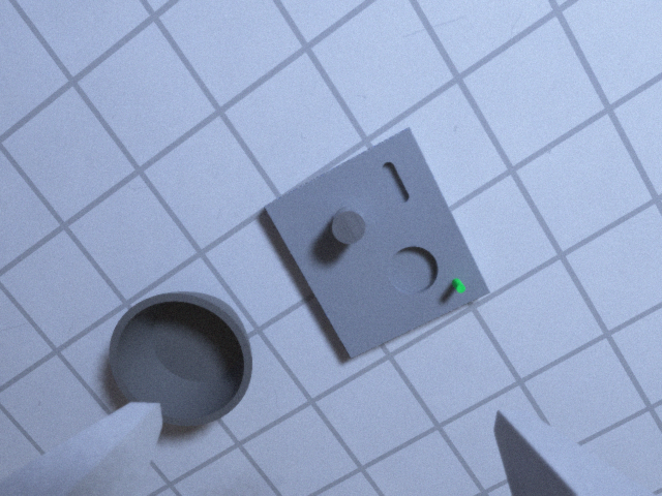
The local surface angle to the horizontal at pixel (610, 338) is 0°.
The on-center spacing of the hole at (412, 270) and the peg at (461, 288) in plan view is 0.023 m.
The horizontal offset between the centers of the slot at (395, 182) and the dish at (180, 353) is 0.134 m.
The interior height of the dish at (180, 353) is 0.024 m.
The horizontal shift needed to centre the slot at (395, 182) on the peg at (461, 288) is 0.060 m.
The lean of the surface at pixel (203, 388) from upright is 21°.
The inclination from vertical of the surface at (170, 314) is 89°.
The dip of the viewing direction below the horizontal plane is 77°.
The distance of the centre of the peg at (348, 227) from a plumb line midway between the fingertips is 0.024 m.
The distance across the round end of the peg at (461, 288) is 0.004 m.
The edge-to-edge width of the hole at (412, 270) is 0.025 m.
